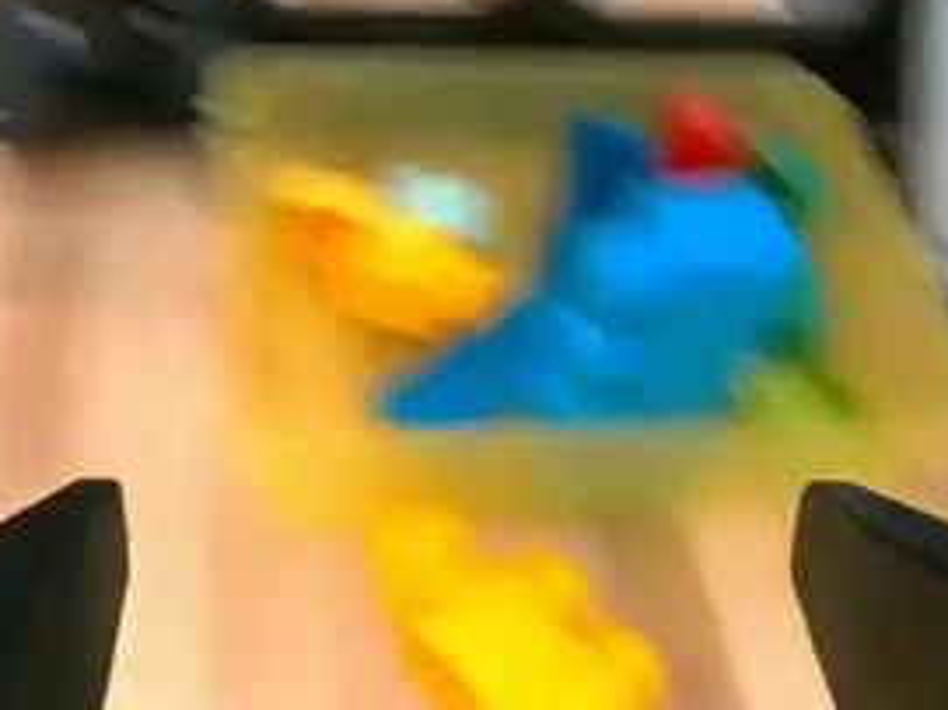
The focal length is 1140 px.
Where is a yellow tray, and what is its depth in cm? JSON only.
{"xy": [358, 110], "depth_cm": 48.1}
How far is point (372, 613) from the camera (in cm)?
38.3
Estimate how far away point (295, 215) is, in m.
0.469
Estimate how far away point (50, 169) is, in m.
0.505
